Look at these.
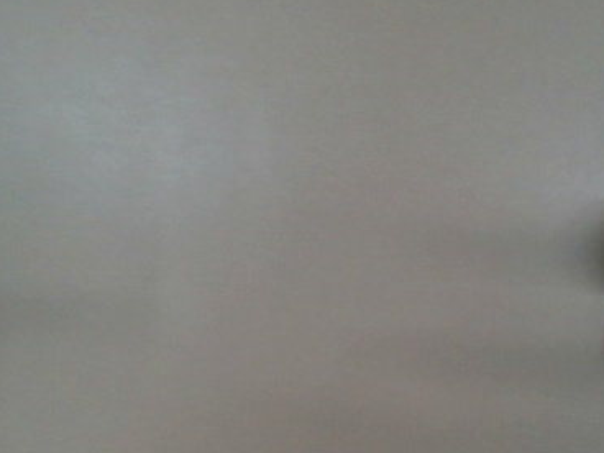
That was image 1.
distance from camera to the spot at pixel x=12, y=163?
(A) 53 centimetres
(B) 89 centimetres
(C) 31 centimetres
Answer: (A) 53 centimetres
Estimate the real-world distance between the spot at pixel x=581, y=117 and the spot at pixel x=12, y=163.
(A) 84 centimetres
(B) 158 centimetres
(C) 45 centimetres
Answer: (C) 45 centimetres
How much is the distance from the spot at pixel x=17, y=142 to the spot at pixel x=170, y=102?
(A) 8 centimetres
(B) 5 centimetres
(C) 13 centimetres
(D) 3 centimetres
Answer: (C) 13 centimetres
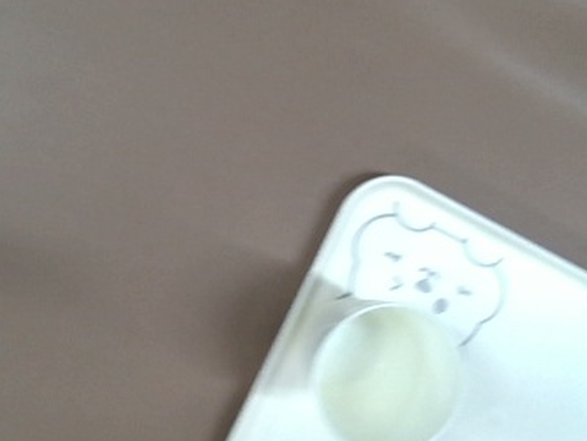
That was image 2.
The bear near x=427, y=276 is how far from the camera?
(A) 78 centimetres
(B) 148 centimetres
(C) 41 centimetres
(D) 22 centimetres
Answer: (C) 41 centimetres
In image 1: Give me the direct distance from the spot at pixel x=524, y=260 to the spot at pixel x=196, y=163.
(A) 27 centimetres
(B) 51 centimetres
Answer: (A) 27 centimetres
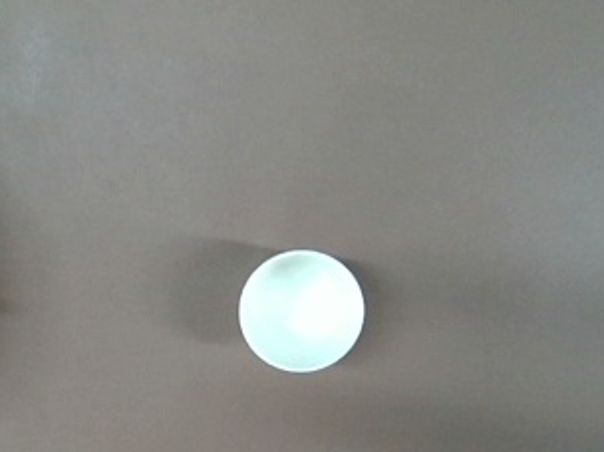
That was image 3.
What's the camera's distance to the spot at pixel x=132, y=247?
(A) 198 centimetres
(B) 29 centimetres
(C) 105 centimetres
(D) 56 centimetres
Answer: (D) 56 centimetres
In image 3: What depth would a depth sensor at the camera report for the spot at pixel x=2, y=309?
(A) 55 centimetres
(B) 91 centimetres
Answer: (A) 55 centimetres
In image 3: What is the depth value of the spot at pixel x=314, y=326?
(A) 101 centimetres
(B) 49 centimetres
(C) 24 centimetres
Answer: (B) 49 centimetres
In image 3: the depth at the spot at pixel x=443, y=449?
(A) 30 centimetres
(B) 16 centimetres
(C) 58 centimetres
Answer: (C) 58 centimetres
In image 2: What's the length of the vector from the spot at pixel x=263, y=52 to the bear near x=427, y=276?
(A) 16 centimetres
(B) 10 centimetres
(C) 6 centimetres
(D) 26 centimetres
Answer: (A) 16 centimetres
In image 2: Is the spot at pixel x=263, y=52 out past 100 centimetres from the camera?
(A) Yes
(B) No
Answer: (B) No
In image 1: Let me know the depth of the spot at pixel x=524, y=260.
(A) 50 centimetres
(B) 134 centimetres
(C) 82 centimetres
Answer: (A) 50 centimetres
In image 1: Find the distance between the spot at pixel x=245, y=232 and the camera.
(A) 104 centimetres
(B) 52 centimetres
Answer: (B) 52 centimetres
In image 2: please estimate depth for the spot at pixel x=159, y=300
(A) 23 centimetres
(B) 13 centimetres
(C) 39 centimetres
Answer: (C) 39 centimetres
